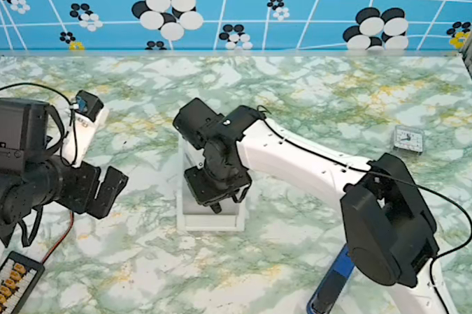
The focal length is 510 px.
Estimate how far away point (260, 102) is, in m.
1.13
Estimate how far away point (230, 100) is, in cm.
114.2
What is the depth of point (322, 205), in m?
0.97
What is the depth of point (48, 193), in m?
0.61
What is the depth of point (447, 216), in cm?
95.6
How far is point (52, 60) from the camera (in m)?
1.22
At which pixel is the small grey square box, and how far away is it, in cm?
(410, 138), 104.1 cm
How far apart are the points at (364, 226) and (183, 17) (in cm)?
74.9
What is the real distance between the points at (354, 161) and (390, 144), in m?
0.50
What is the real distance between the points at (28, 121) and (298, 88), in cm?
73.1
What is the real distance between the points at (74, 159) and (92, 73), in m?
0.59
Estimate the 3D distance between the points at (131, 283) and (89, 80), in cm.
48.5
